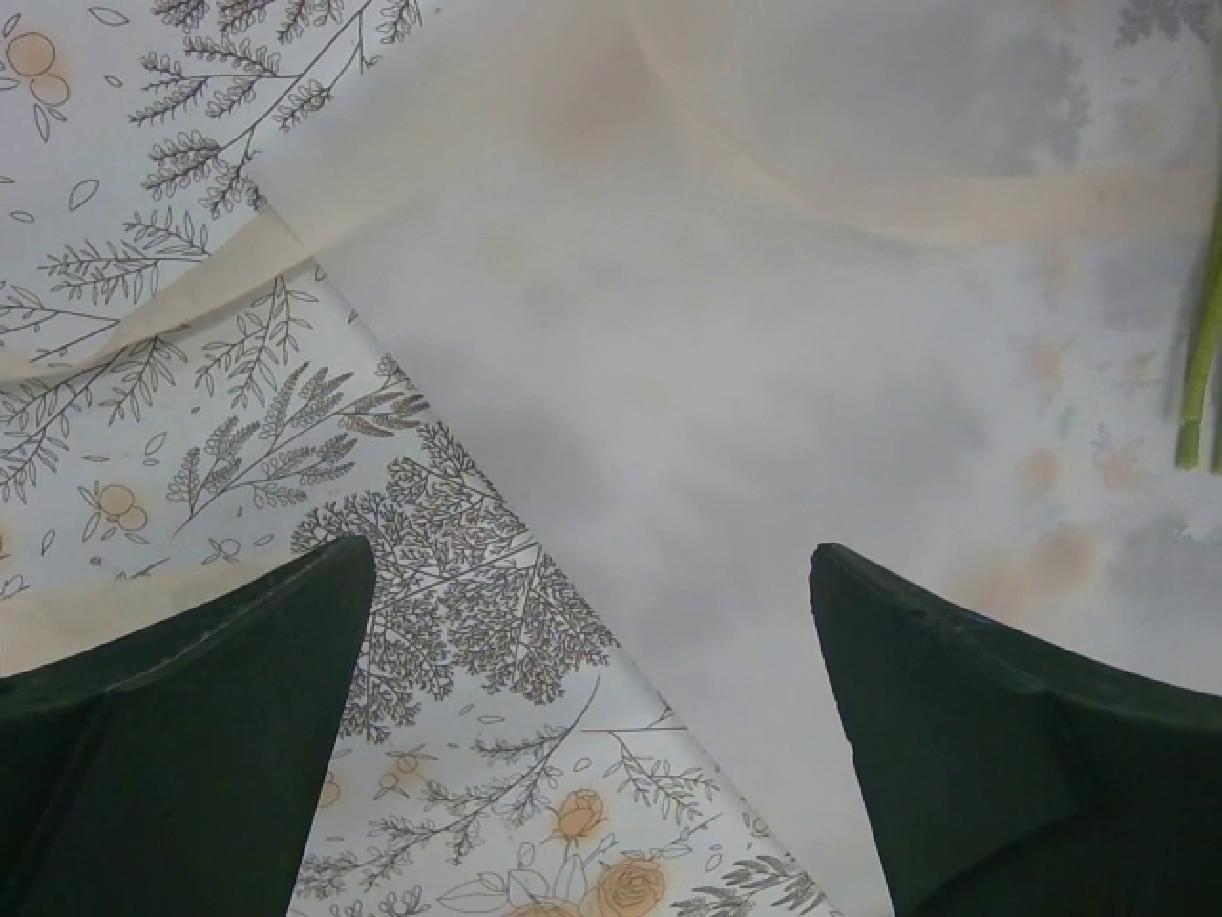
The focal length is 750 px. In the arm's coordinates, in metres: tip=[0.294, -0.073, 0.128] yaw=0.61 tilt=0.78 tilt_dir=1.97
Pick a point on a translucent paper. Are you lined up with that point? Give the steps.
Translucent paper: pixel (753, 285)
Spot straight below the gripper: (528, 481)
Offset right in the image ≈ 0.079 m
Offset up in the image ≈ 0.067 m
Image right, in the arm's axes = (cos(yaw), sin(yaw)) = (cos(0.61), sin(0.61)) = (0.820, 0.573)
Image up, in the arm's axes = (-sin(yaw), cos(yaw)) = (-0.573, 0.820)
Move = offset right × image right + offset up × image up = 0.079 × (0.820, 0.573) + 0.067 × (-0.573, 0.820) = (0.026, 0.100) m
New position = tip + move = (0.294, -0.073) + (0.026, 0.100) = (0.320, 0.027) m
Length of the move = √(0.026² + 0.100²) = 0.103 m
Lined up (within 0.02 m)? 0.103 ≥ 0.02, so no
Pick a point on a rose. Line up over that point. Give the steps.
Rose: pixel (631, 889)
Spot straight below the gripper: (528, 481)
Offset right in the image ≈ 0.040 m
Offset up in the image ≈ -0.161 m
Image right, in the arm's axes = (cos(yaw), sin(yaw)) = (cos(0.61), sin(0.61)) = (0.820, 0.573)
Image up, in the arm's axes = (-sin(yaw), cos(yaw)) = (-0.573, 0.820)
Move = offset right × image right + offset up × image up = 0.040 × (0.820, 0.573) + (-0.161) × (-0.573, 0.820) = (0.125, -0.109) m
New position = tip + move = (0.294, -0.073) + (0.125, -0.109) = (0.419, -0.182) m
Length of the move = √(0.125² + (-0.109)²) = 0.166 m
Already lined up (within 0.02 m)? 0.166 ≥ 0.02, so no
